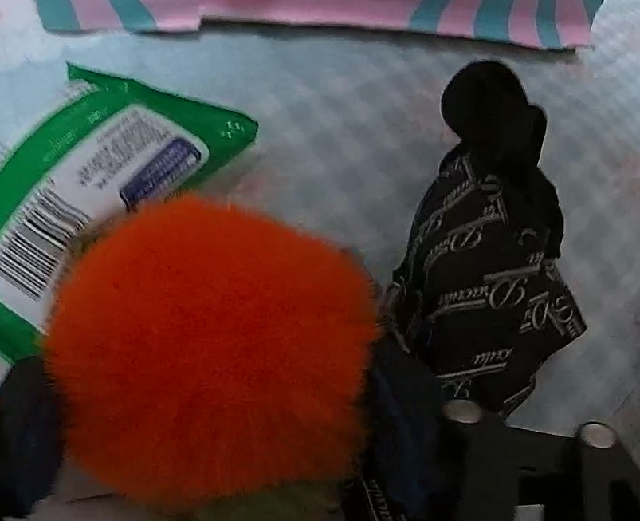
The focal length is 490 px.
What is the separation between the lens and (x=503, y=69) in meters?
0.155

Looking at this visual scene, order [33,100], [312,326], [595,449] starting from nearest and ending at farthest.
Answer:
[595,449], [312,326], [33,100]

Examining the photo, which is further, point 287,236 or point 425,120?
point 425,120

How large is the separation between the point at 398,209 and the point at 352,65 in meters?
0.078

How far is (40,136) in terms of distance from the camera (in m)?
0.119

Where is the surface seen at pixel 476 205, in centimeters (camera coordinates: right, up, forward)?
(4.3, 1.4, 13.1)

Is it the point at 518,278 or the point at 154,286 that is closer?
the point at 154,286

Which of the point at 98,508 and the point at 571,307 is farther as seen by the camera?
the point at 571,307

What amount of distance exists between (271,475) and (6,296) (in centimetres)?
7.9

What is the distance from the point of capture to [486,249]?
0.390 ft

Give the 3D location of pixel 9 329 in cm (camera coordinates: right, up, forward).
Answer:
(-7.8, -2.0, 10.7)

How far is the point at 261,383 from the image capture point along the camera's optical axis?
87 mm

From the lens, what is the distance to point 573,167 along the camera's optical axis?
0.657ft

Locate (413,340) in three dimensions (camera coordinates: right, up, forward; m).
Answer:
(0.022, -0.019, 0.114)

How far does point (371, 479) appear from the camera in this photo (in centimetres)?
10.5

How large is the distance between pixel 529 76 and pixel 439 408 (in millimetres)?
208

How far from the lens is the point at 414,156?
7.51 inches

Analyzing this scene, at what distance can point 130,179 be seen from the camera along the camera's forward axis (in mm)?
126

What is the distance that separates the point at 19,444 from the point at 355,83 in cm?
18.9

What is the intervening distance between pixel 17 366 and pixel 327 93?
0.535 feet

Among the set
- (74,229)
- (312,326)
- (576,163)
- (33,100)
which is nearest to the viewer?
(312,326)

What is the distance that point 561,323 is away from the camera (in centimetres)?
12.9

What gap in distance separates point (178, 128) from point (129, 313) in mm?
78
